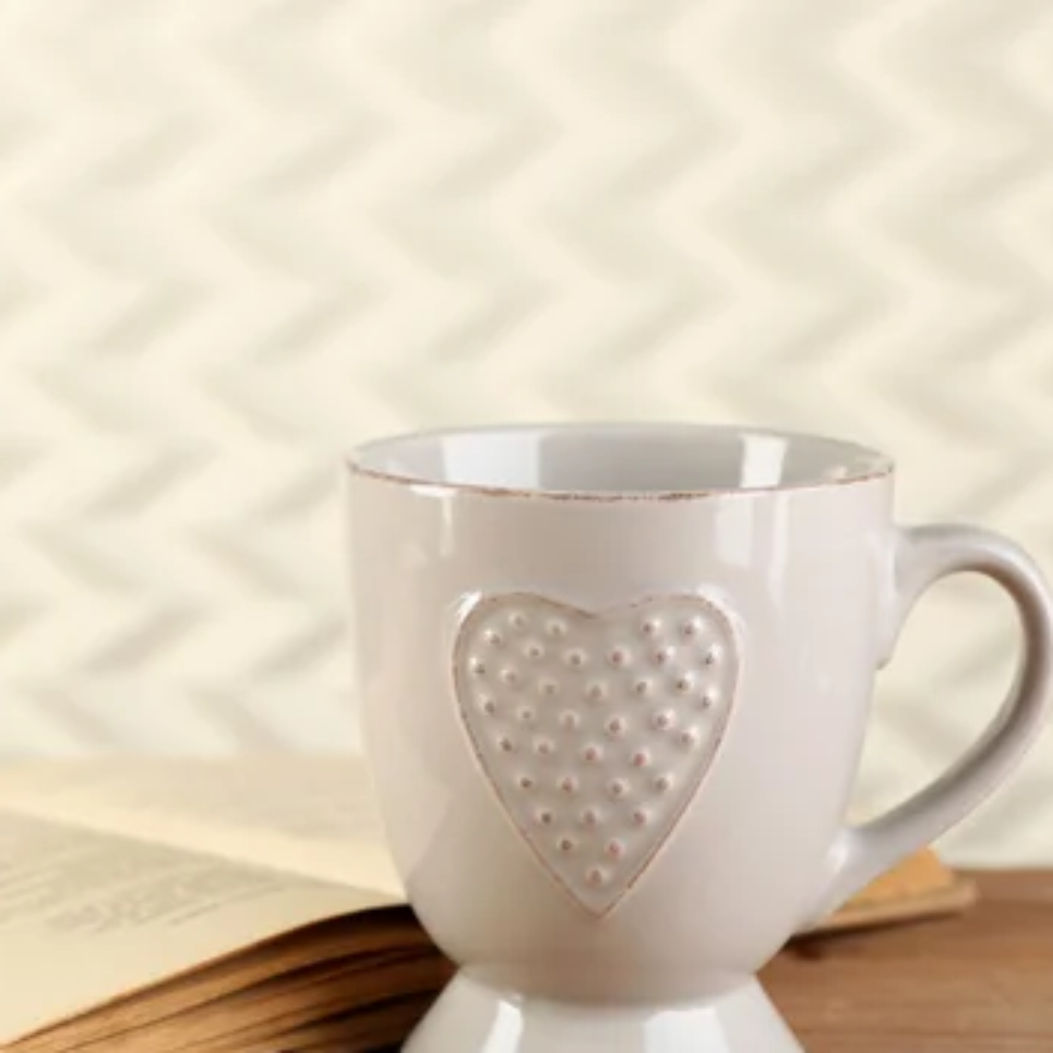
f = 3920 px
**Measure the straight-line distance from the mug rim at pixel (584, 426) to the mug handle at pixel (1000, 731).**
3.5 inches

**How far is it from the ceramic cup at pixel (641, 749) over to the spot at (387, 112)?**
12.0 inches

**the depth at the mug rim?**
26.6 inches

